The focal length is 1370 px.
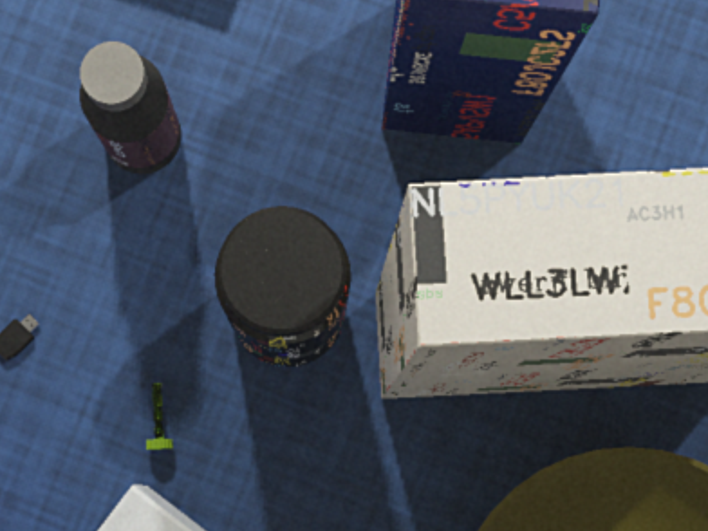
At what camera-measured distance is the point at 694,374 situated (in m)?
0.680

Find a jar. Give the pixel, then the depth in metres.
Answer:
(284,284), 0.602 metres

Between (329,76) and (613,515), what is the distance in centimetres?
28.2

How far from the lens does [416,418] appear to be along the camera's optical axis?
73.7 cm

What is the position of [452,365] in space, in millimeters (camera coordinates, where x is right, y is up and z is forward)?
(40, -40, 555)

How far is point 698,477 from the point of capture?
69.4 centimetres

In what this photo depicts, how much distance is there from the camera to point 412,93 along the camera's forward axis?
2.261ft

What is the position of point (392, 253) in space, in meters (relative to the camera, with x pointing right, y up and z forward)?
(0.016, 0.005, 0.586)

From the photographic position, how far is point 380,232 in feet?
2.470

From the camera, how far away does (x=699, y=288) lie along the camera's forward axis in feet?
1.571

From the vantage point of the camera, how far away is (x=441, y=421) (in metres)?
0.737

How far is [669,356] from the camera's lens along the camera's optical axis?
56.7cm
